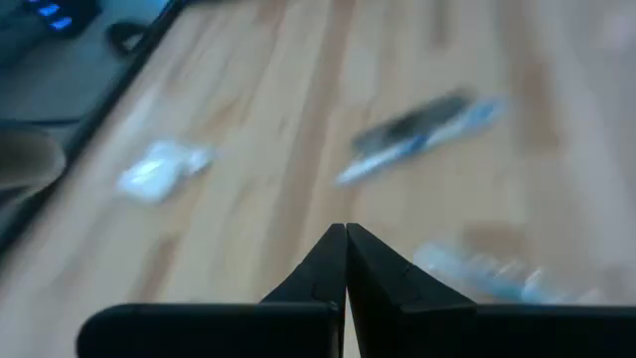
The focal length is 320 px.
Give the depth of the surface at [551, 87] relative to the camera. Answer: ~12.4 inches
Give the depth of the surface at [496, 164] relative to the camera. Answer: ~11.2 inches
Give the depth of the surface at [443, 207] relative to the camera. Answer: ~10.8 inches
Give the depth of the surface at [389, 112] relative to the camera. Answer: ~13.8 inches
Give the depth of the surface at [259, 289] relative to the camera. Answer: ~10.9 inches
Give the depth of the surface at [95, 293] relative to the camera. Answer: ~12.6 inches
